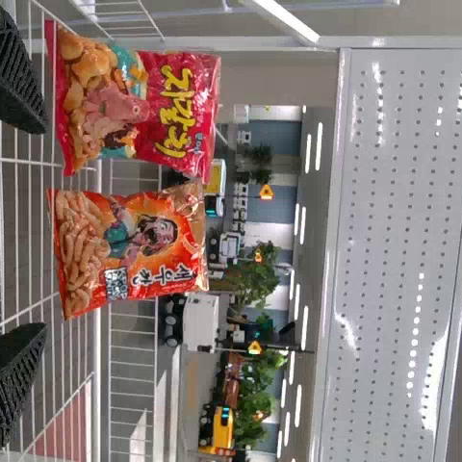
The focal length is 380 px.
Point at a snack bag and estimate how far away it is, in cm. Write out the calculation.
Pixel: (133, 247)
Edge pixels: (55, 254), (204, 234)
Apparent span = √((204 - 55)² + (254 - 234)²) = 150 px
Physical span ≈ 20.3 cm
Distance = focal length × physical span / apparent span = 380 × 20.3 / 150 = 51.4 cm
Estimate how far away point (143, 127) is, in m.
0.474
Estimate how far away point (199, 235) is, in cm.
54.3
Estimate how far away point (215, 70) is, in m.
0.518
